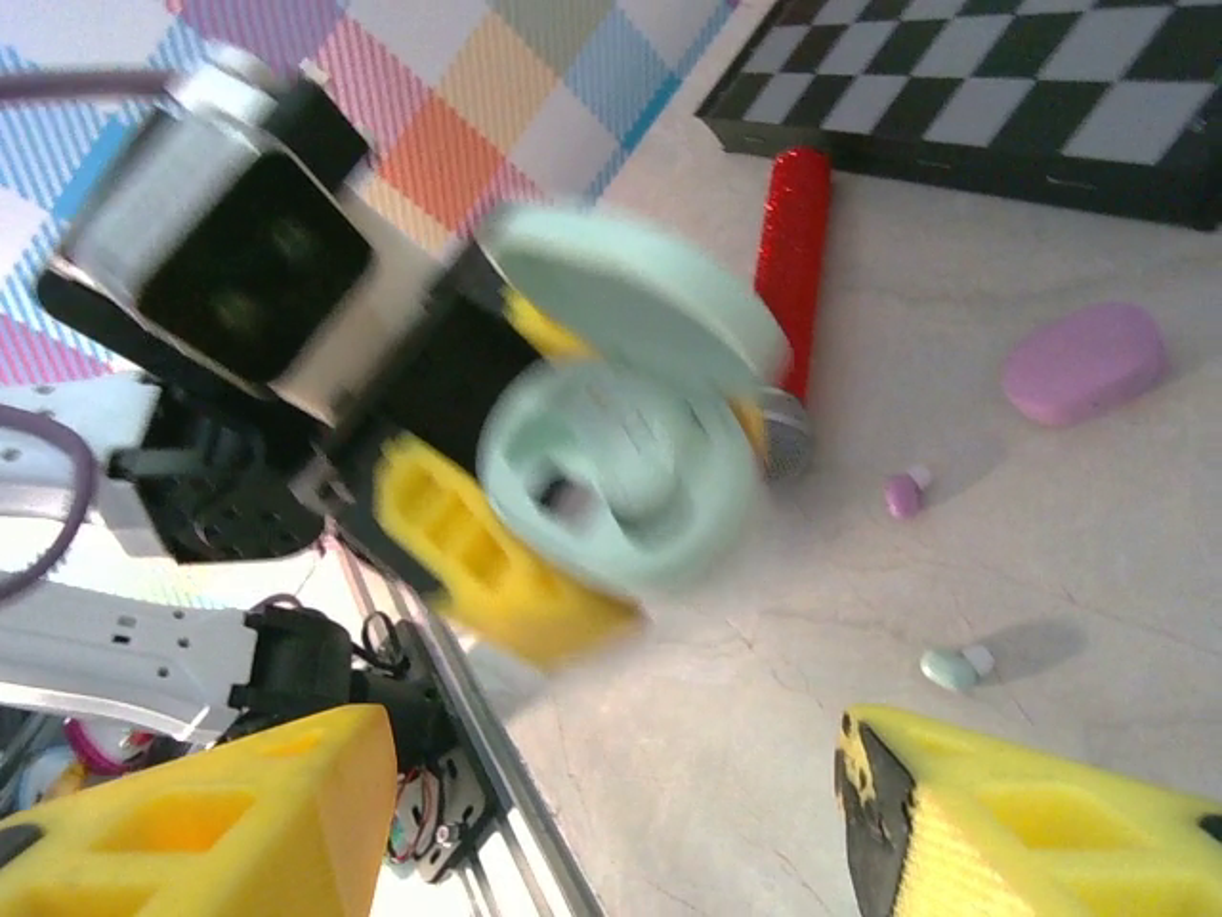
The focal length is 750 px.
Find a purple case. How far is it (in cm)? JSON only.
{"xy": [1096, 358], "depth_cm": 30.6}
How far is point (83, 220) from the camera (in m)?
0.139
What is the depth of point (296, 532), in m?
0.289
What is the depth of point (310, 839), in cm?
7.0
